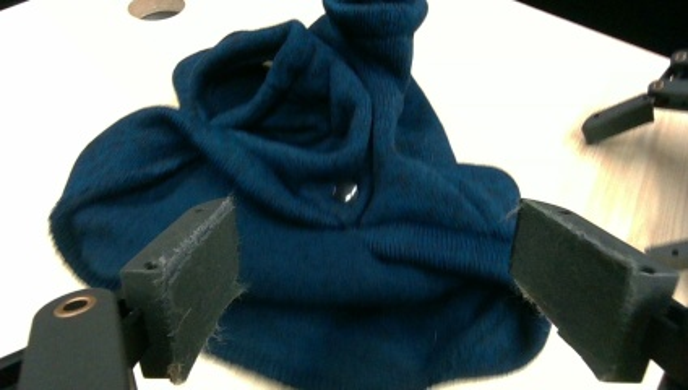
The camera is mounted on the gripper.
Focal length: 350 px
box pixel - not found
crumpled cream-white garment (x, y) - crumpled cream-white garment not found
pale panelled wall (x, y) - not in view
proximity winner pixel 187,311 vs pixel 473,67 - pixel 187,311
